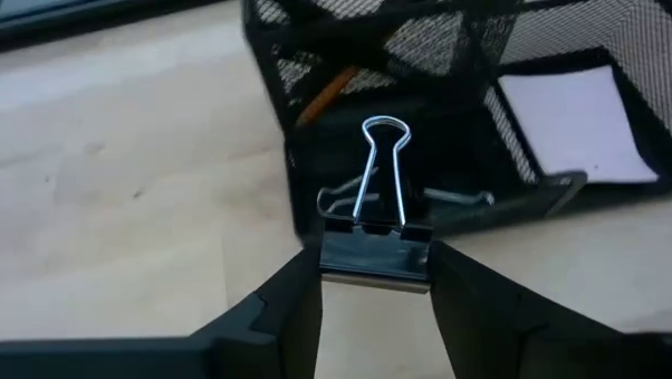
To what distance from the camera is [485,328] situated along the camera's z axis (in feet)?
0.230

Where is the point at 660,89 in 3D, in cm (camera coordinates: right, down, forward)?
(19.0, -5.8, 20.9)

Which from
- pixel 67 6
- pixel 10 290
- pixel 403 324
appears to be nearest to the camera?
pixel 403 324

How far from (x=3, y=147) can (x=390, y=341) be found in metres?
0.292

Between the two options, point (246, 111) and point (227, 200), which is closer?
point (227, 200)

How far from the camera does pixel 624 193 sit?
0.620 ft

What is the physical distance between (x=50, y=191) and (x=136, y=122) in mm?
69

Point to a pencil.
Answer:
(325, 91)

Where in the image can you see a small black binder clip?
(376,254)

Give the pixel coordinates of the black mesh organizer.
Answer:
(424,55)

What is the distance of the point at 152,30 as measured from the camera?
0.300 m

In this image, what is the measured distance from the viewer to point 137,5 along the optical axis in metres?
0.298

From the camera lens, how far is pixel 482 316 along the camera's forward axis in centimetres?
7.1

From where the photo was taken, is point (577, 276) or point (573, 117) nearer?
point (577, 276)

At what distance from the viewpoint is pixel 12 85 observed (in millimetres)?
284

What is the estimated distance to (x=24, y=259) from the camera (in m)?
0.210

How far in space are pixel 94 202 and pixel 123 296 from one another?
6.9cm

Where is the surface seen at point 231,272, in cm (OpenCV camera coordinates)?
(-5.6, 4.5, 19.4)

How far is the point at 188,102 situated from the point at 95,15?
0.130 metres

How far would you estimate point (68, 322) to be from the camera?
0.189 meters
